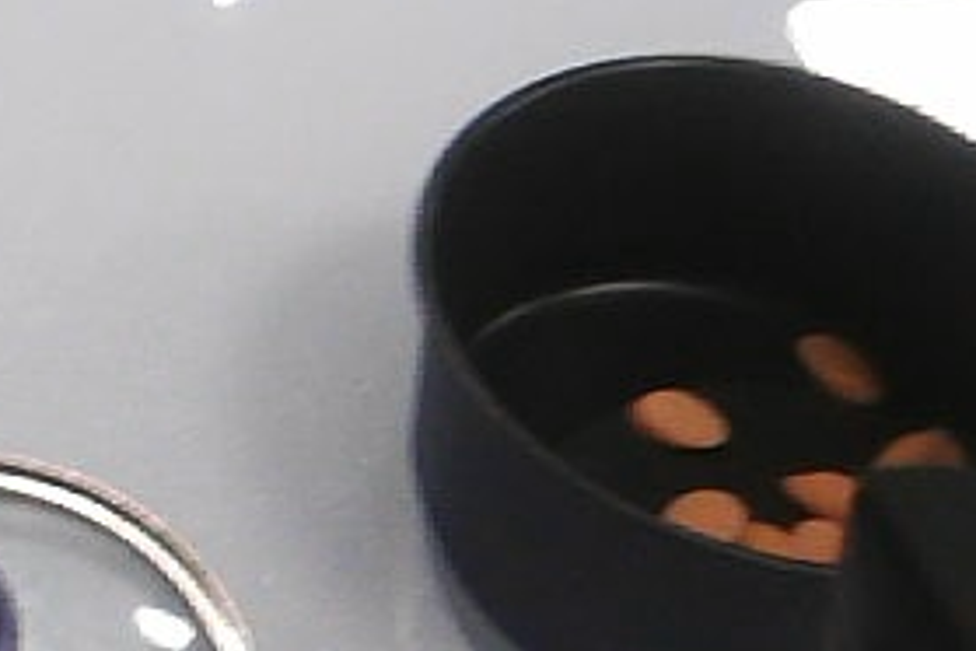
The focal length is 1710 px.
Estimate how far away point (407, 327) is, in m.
0.506
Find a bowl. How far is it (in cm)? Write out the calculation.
Pixel: (848, 295)
Endpoints: (474, 597), (970, 145)
Span in pixels = sqrt((970 - 474)**2 + (597 - 145)**2) = 671 px
True span ~ 17.1 cm
Distance from the camera = focal length * true span / span in pixels = 1710 * 17.1 / 671 = 43.6 cm
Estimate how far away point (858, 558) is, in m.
0.079
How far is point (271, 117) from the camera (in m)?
0.575
